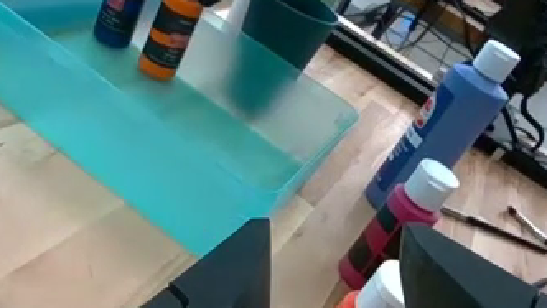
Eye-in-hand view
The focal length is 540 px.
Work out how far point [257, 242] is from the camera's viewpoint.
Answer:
9.1 centimeters.
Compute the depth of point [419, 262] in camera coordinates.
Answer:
9.0 centimeters.
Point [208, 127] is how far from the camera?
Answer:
46.2 centimeters.
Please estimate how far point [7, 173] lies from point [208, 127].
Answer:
18.0 centimeters.
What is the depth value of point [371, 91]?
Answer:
71.6 centimeters.
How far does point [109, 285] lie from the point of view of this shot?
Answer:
28.5 centimeters.
